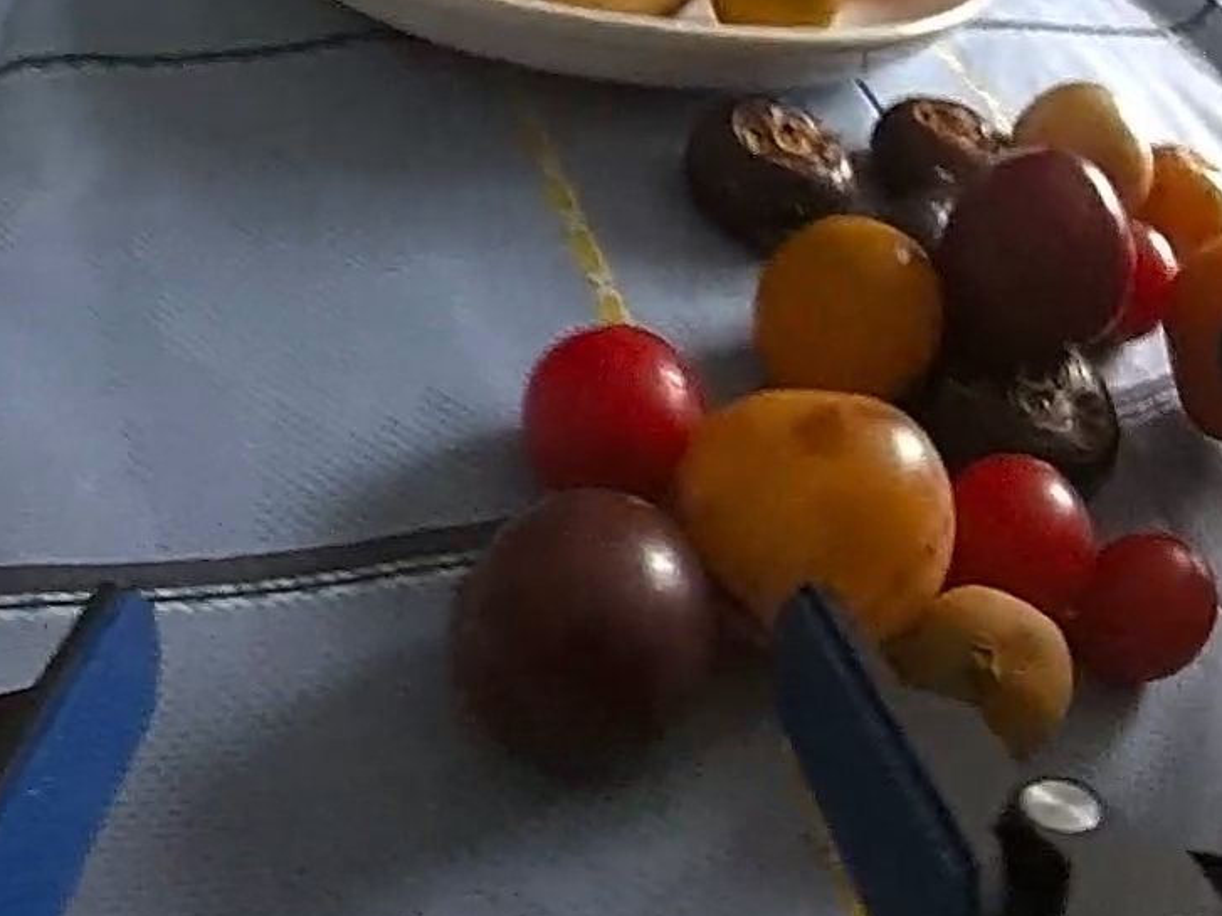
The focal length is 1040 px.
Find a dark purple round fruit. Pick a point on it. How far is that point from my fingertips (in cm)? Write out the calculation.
Where the fingertips would meet: at (459, 608), depth ≈ 13.1 cm
Dark purple round fruit: at (584, 622), depth ≈ 12.5 cm
Forward = object depth − fingertip depth = 12.5 − 13.1 = -0.6 cm
Right of the fingertips ≈ 1.6 cm
Down from the fingertips ≈ 0.1 cm
Distance = √(forward² + right² + down²) = √((-0.6)² + 1.6² + 0.1²) = 1.7 cm
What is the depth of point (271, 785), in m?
0.138
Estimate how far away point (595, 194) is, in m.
0.242
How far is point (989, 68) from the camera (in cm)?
31.1
